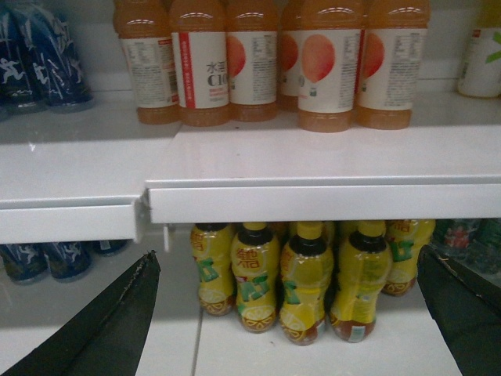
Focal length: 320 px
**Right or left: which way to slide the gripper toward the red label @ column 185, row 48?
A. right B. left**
B. left

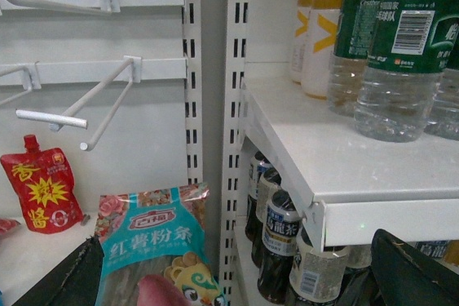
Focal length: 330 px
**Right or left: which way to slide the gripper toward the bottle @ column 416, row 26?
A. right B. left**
A. right

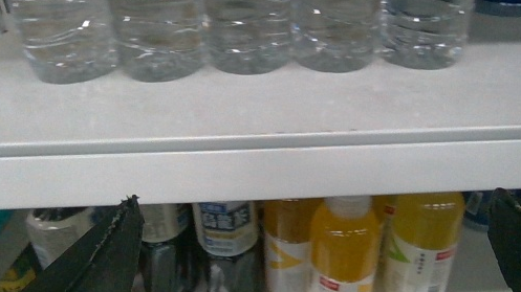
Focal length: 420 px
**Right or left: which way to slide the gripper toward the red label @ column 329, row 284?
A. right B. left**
A. right

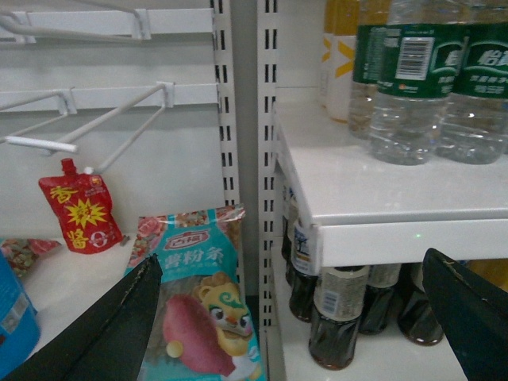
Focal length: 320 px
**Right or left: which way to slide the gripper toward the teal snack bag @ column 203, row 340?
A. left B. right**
A. left

